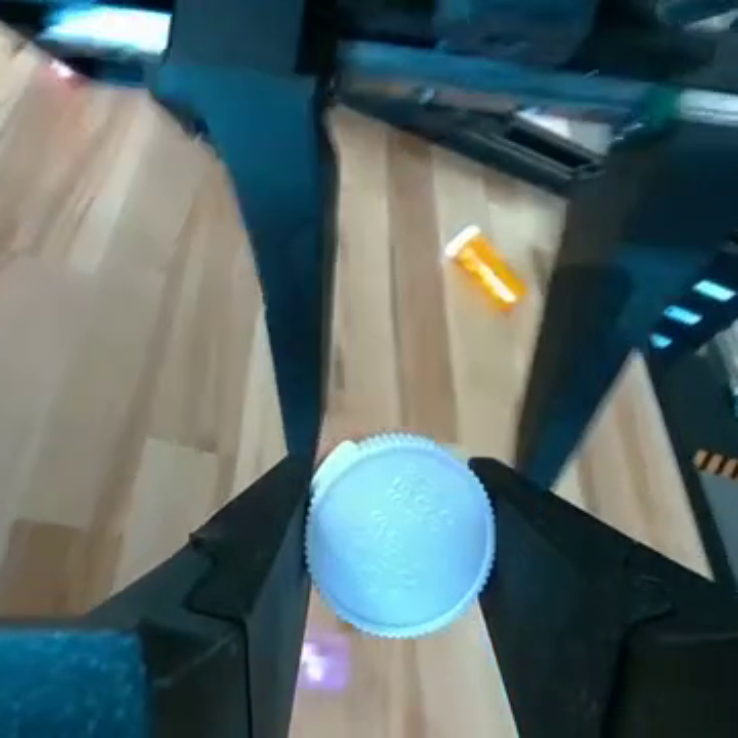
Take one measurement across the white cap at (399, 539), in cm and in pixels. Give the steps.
Actual size ≈ 2.7 cm
Opposite edges: (399, 435), (399, 636)
Size in pixels = 636 - 435 = 201 px
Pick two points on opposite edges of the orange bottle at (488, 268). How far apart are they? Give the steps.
Actual size ≈ 6.3 cm
Opposite edges: (456, 236), (518, 298)
Size in pixels = √((518 - 456)² + (298 - 236)²) = 88 px
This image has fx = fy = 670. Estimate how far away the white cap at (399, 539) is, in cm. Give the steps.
Distance from the camera = focal length × actual size / size in pixels = 670 × 2.7 / 201 = 9.0 cm
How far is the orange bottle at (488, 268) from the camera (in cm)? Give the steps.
Distance from the camera = focal length × actual size / size in pixels = 670 × 6.3 / 88 = 48.0 cm
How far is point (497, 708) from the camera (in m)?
0.31
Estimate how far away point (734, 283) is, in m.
0.69
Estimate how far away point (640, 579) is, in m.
0.07
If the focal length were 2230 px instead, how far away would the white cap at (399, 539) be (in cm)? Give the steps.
Distance from the camera = focal length × actual size / size in pixels = 2230 × 2.7 / 201 = 30.0 cm
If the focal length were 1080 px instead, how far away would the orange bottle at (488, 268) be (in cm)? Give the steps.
Distance from the camera = focal length × actual size / size in pixels = 1080 × 6.3 / 88 = 77.3 cm
